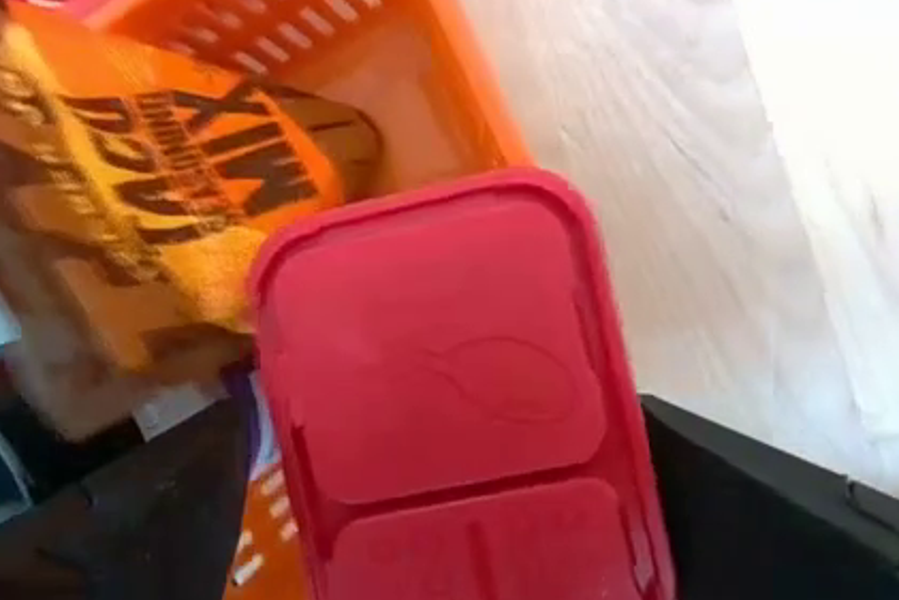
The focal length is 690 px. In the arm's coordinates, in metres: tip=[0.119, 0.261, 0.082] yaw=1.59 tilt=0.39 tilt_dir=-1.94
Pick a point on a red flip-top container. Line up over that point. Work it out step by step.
Red flip-top container: pixel (445, 364)
Going straight down, the gripper lands at: (432, 421)
Gap right in the image ≈ 0.008 m
Gap up in the image ≈ 0.019 m
Image right, in the arm's axes = (cos(yaw), sin(yaw)) = (cos(1.59), sin(1.59)) = (-0.019, 1.000)
Image up, in the arm's axes = (-sin(yaw), cos(yaw)) = (-1.000, -0.019)
Move = gap right × image right + gap up × image up = 0.008 × (-0.019, 1.000) + 0.019 × (-1.000, -0.019) = (-0.019, 0.008) m
New position = tip + move = (0.119, 0.261) + (-0.019, 0.008) = (0.100, 0.269) m
Distance to move = √((-0.019)² + 0.008²) = 0.021 m
Lined up before moving (within 0.02 m)? 0.021 ≥ 0.02, so no
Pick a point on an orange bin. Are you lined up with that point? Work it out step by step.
Orange bin: pixel (308, 1)
Going straight down, the gripper lands at: (432, 421)
Gap right in the image ≈ -0.051 m
Gap up in the image ≈ 0.078 m
Image right, in the arm's axes = (cos(yaw), sin(yaw)) = (cos(1.59), sin(1.59)) = (-0.019, 1.000)
Image up, in the arm's axes = (-sin(yaw), cos(yaw)) = (-1.000, -0.019)
Move = gap right × image right + gap up × image up = -0.051 × (-0.019, 1.000) + 0.078 × (-1.000, -0.019) = (-0.077, -0.052) m
New position = tip + move = (0.119, 0.261) + (-0.077, -0.052) = (0.042, 0.209) m
Distance to move = √((-0.077)² + (-0.052)²) = 0.093 m
Lined up (within 0.02 m)? 0.093 ≥ 0.02, so no
